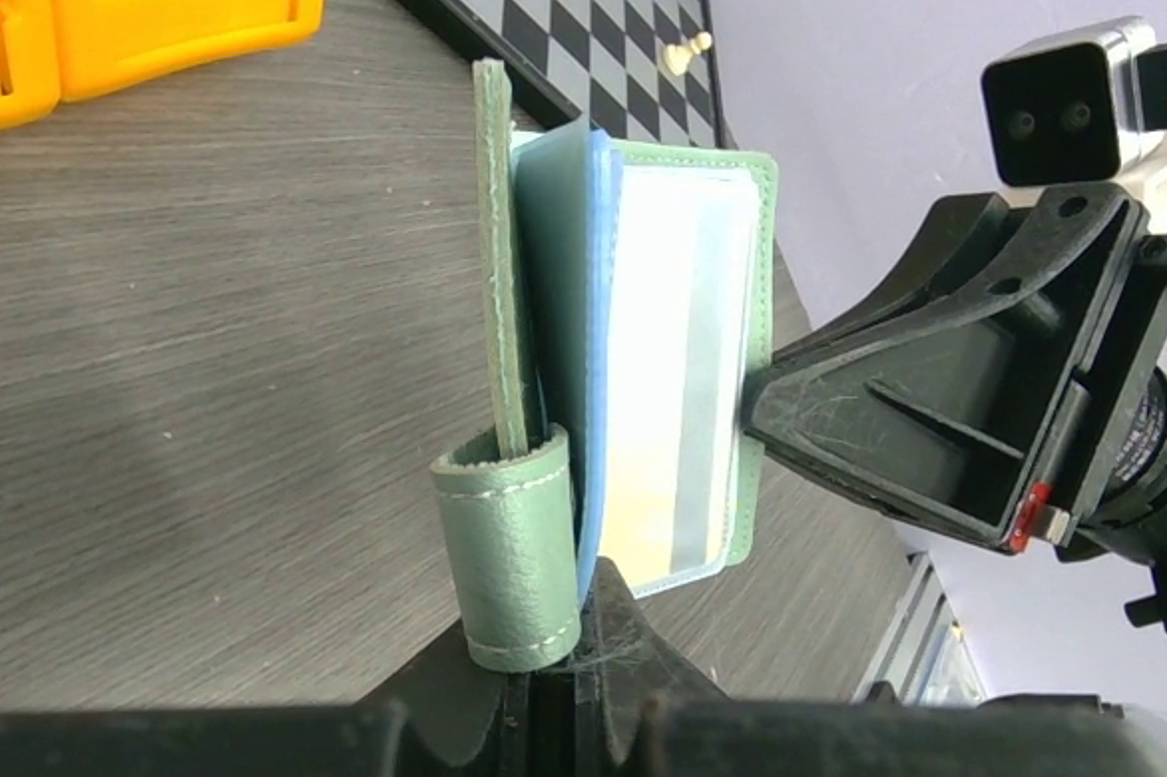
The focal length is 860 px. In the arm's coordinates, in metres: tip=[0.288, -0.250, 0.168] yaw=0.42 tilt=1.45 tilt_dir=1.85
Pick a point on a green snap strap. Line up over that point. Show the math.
Green snap strap: at (506, 497)
Going straight down, the gripper lands at: (152, 713)
Error right in the image ≈ -0.048 m (measured in the arm's xy plane; from this camera angle, the point appears right of the landing spot)
Error up in the image ≈ -0.018 m (measured in the arm's xy plane; from this camera angle, the point appears above the landing spot)
Image right, in the arm's axes = (cos(yaw), sin(yaw)) = (cos(0.42), sin(0.42)) = (0.913, 0.408)
Image up, in the arm's axes = (-sin(yaw), cos(yaw)) = (-0.408, 0.913)
Move = error right · image right + error up · image up = -0.048 · (0.913, 0.408) + (-0.018) · (-0.408, 0.913) = (-0.036, -0.036) m
New position = tip + move = (0.288, -0.250) + (-0.036, -0.036) = (0.252, -0.286) m
Length of the move = √((-0.036)² + (-0.036)²) = 0.051 m
Lined up before the move (within 0.02 m)? 0.051 ≥ 0.02, so no
